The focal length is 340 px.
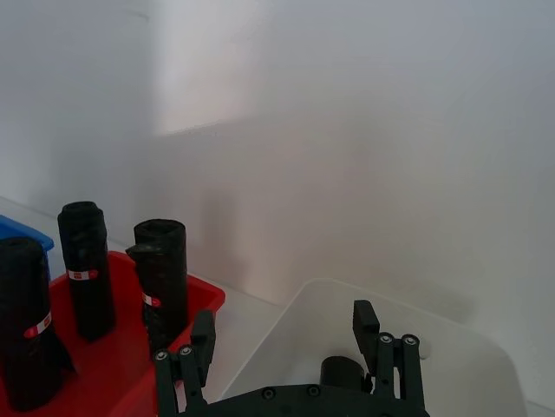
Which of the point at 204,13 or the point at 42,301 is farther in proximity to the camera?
the point at 204,13

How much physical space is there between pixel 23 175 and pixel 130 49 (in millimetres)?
365

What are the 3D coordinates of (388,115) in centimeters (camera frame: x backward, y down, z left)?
(-35.1, -9.7, -11.6)

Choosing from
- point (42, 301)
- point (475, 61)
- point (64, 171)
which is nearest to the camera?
point (42, 301)

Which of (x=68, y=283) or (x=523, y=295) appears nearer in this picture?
(x=523, y=295)

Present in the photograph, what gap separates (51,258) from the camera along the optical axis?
530mm

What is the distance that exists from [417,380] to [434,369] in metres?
0.256

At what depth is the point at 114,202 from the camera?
1.840 ft

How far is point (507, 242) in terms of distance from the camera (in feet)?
1.126

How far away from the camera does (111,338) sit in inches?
15.80

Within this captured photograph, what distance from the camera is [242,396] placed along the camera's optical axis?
11.4 cm

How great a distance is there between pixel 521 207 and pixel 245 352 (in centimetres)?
33.4

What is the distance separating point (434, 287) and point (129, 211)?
1.501 feet

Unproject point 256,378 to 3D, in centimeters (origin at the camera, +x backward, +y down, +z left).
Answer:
(-27.8, 13.8, 1.6)

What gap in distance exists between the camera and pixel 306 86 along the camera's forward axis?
0.376m

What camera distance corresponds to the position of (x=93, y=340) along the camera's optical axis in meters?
0.393

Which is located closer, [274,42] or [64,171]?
[274,42]

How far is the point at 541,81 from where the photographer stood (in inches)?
11.43

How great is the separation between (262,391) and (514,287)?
35.1 centimetres

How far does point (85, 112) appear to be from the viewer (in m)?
0.520

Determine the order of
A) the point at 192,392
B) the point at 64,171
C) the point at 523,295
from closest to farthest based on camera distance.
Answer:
1. the point at 192,392
2. the point at 523,295
3. the point at 64,171

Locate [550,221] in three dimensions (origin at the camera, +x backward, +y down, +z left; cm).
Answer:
(-32.2, 1.2, -26.1)

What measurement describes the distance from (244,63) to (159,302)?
27.9 cm
